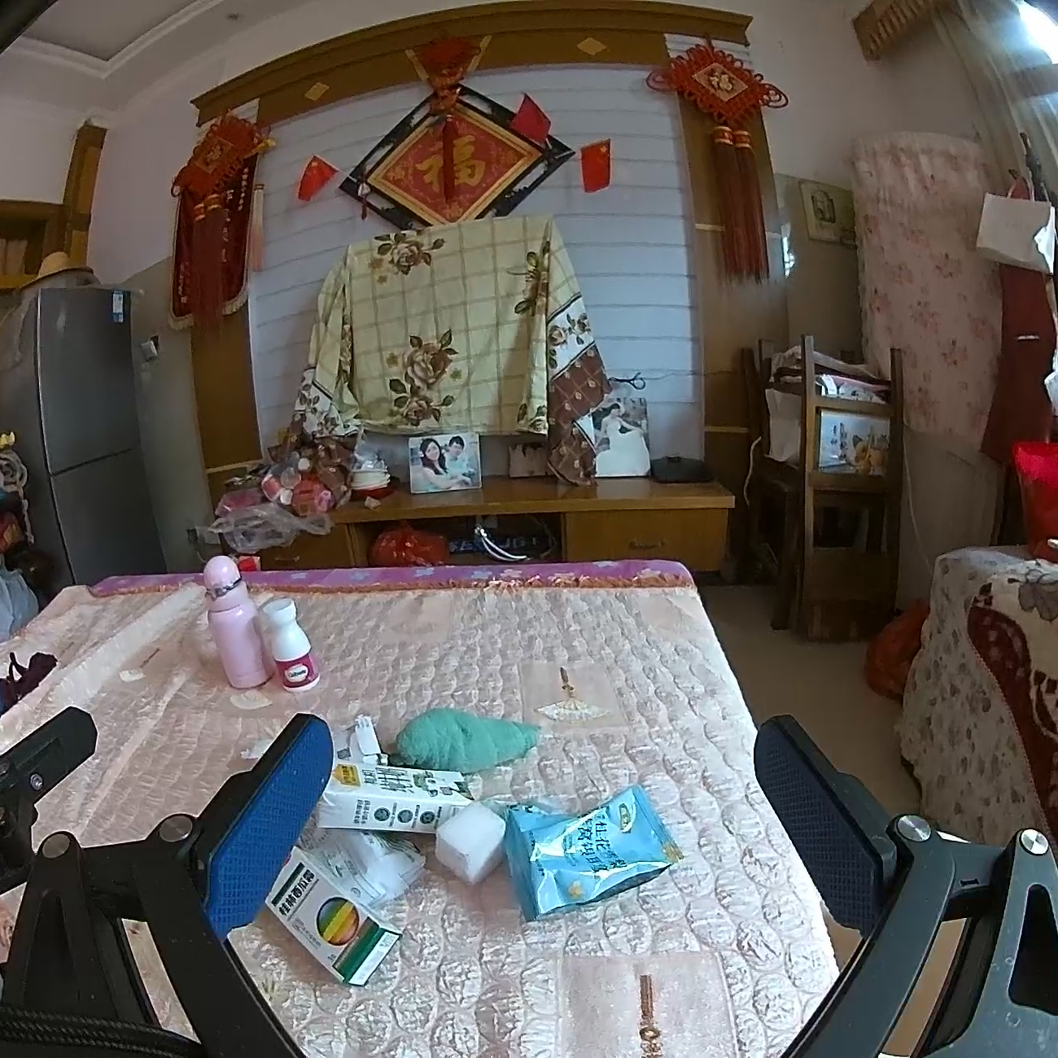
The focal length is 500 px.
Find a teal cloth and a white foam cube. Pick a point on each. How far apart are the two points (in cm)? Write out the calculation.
Teal cloth: pixel (463, 737), depth: about 41.5 cm
White foam cube: pixel (471, 843), depth: about 29.1 cm
Gap across the image: about 4.0 cm
Depth gap = 41.5 - 29.1 = 12.4 cm
Straight-line distance = sqrt(gap across the image^2 + depth gap^2) = sqrt(4.0^2 + 12.4^2) = 13.0 cm
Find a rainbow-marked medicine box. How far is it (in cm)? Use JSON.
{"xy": [333, 912], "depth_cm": 24.6}
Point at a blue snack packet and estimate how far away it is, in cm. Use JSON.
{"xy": [585, 847], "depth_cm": 30.1}
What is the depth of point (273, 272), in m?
1.531
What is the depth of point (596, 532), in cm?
155.4
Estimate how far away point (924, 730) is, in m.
0.753
